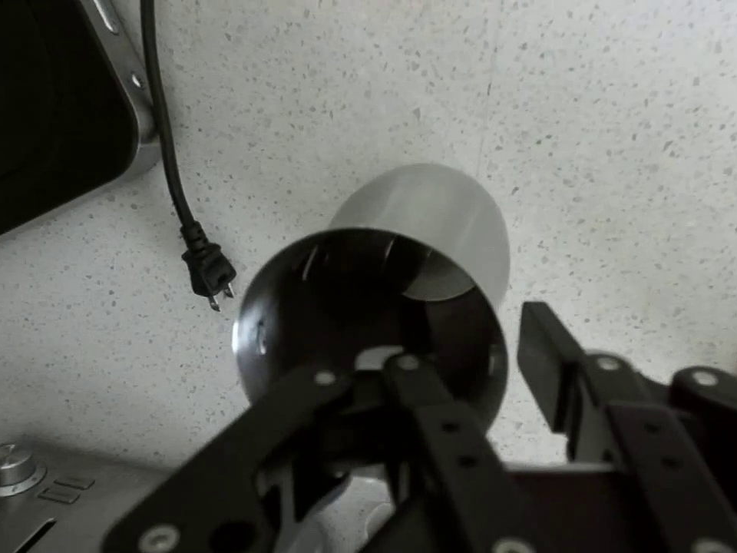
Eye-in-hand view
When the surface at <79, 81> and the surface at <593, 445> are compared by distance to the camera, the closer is the surface at <593, 445>.
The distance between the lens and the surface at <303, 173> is 32 centimetres.
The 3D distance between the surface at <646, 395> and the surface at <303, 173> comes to 24 centimetres.
